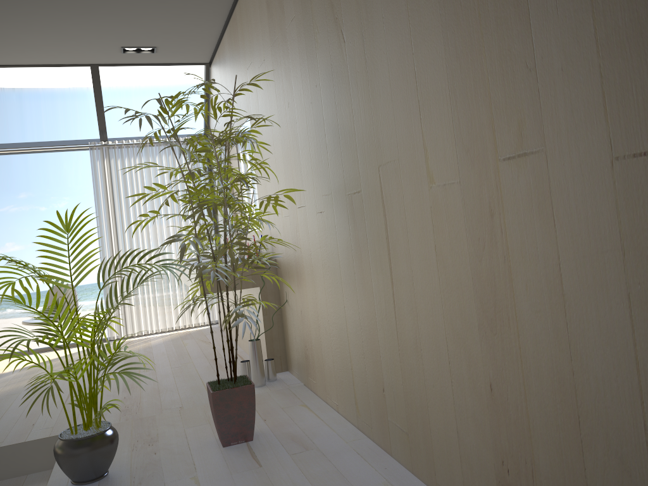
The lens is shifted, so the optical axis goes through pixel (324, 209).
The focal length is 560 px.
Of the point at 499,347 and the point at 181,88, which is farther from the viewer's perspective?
the point at 181,88

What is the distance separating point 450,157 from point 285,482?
1403 millimetres

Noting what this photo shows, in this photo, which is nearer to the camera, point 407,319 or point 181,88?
point 407,319

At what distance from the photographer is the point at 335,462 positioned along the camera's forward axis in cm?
228

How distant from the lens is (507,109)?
1399 millimetres

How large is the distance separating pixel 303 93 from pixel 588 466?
217 cm

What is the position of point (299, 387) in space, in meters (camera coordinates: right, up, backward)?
(-0.15, -1.09, -3.42)

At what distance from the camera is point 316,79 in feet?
8.96

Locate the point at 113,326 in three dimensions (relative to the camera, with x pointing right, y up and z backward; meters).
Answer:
(-2.18, -1.22, -5.80)

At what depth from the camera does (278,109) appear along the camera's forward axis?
11.2 feet

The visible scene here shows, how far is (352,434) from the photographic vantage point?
8.43 ft

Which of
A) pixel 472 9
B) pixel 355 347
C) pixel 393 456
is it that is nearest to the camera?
pixel 472 9

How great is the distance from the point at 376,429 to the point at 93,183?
4.51 meters

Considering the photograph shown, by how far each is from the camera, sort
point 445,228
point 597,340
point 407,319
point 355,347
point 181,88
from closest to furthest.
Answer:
point 597,340 < point 445,228 < point 407,319 < point 355,347 < point 181,88

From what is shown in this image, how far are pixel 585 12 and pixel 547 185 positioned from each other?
376 mm

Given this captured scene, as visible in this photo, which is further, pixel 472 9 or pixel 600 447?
pixel 472 9

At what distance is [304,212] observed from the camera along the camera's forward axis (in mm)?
3119

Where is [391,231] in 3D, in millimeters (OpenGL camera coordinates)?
(252, -82, -2094)

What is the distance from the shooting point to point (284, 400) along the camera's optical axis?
320 centimetres

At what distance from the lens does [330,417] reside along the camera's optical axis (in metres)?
2.83

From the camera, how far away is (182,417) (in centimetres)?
309

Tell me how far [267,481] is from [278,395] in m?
1.12

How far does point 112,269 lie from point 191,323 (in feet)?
3.27
